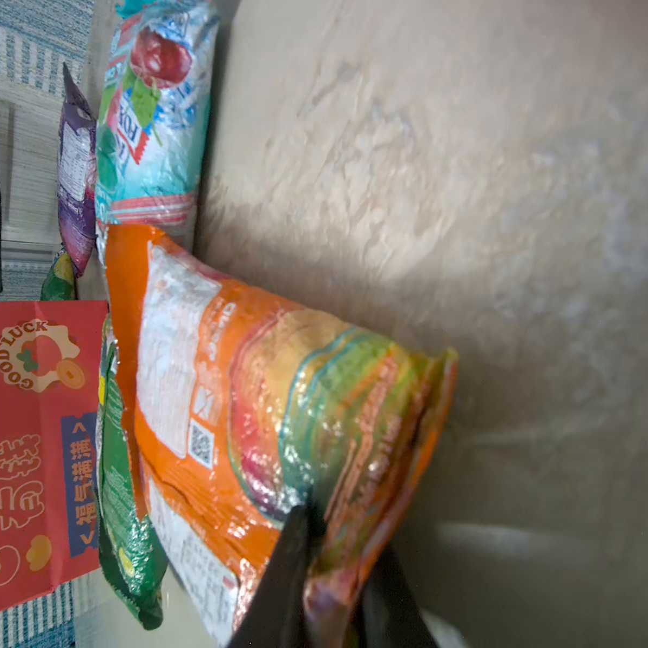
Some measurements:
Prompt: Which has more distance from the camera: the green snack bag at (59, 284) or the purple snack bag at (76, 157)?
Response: My answer is the green snack bag.

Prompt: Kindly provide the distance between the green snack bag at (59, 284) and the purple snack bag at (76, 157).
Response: Estimated: 226 mm.

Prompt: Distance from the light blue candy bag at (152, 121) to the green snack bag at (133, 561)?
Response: It comes to 206 mm.

